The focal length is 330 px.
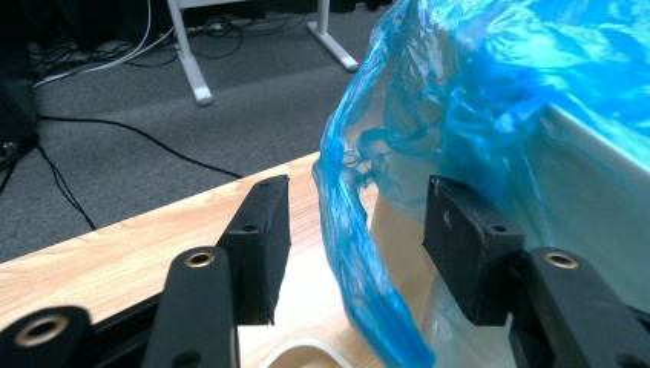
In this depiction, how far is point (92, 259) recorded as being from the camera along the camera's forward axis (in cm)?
34.3

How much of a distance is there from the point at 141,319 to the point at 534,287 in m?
0.074

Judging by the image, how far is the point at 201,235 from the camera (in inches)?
14.57

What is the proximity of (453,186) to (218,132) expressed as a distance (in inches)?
53.41

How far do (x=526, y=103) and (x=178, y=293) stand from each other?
8.9 centimetres

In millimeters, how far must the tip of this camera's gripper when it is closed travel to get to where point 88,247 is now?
358

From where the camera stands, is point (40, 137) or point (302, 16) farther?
point (302, 16)

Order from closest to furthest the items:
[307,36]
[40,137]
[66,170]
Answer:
[66,170]
[40,137]
[307,36]

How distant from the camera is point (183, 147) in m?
1.279

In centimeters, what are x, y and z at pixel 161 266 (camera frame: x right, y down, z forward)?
(-17.1, 8.5, 34.6)

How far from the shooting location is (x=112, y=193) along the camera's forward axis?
1126 mm

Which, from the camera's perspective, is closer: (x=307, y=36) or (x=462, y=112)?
(x=462, y=112)

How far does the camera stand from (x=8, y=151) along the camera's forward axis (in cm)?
116.0

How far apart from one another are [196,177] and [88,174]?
378 mm

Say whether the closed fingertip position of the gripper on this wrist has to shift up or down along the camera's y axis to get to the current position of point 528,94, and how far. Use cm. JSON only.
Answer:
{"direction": "up", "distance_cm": 3.0}

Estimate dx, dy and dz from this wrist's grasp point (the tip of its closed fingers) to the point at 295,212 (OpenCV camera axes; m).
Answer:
(-0.047, 0.025, 0.285)

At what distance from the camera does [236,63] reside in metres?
1.660

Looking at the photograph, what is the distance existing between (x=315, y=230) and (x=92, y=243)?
0.240 metres

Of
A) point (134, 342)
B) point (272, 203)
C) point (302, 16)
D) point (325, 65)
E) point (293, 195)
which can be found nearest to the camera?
point (134, 342)

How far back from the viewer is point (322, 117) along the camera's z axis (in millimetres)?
1459

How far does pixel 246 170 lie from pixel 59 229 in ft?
1.982

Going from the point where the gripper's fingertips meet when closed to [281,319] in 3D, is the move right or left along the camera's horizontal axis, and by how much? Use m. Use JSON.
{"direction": "left", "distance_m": 0.053}

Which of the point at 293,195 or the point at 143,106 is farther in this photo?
the point at 143,106

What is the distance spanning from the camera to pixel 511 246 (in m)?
0.069

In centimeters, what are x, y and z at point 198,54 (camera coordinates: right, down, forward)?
(-64.8, -66.4, 168.3)

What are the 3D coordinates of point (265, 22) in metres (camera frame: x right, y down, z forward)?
(-0.352, -0.954, 1.941)

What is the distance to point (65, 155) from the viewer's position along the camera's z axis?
1212 mm
